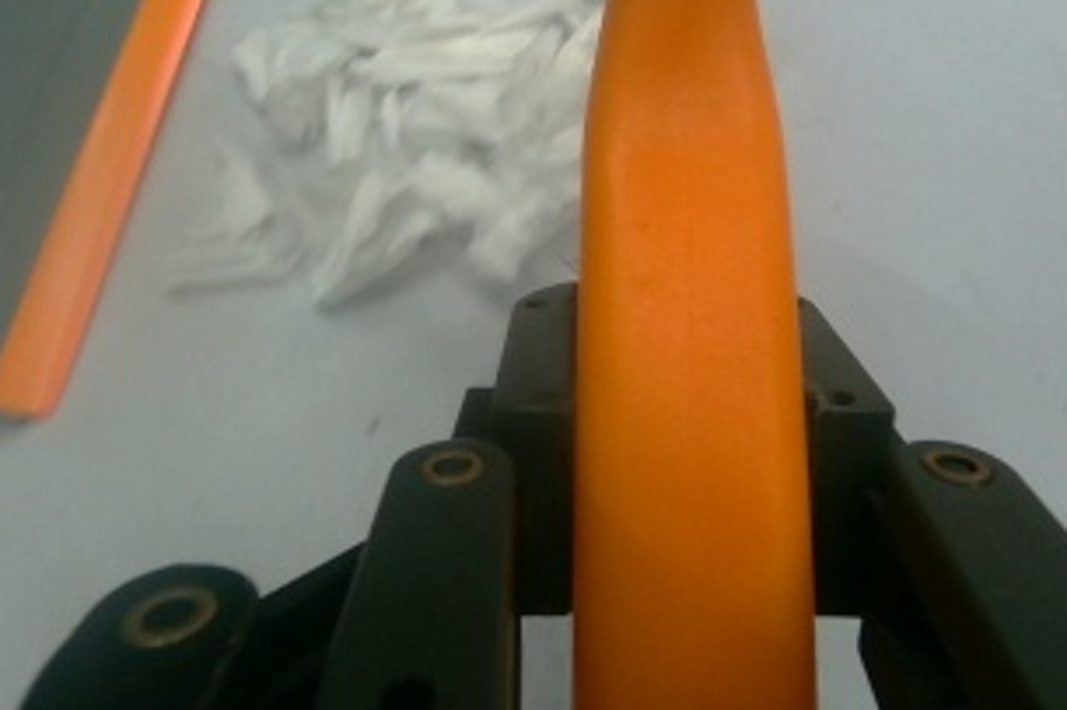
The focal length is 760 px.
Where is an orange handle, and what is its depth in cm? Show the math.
Pixel: (690, 445)
Edges: (578, 304), (795, 304)
Size in pixels = 795 - 578 = 217 px
True size: about 2.3 cm
Depth = focal length * true size / size in pixels = 760 * 2.3 / 217 = 8.1 cm
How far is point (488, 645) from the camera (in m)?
0.05
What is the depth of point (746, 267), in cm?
8.0
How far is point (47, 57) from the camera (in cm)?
26.6
